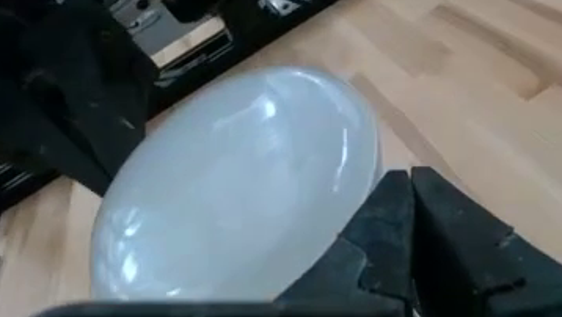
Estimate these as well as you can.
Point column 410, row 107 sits 40.1 centimeters from the camera.
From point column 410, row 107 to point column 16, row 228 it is 43.7 centimeters.
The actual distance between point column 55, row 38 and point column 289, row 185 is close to 12.7 centimeters.
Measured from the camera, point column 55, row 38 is 20.6 centimeters away.
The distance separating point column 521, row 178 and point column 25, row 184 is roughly 54.3 centimeters.
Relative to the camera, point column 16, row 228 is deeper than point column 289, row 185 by 46.6 centimeters.
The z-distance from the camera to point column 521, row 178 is 30.0 centimeters.
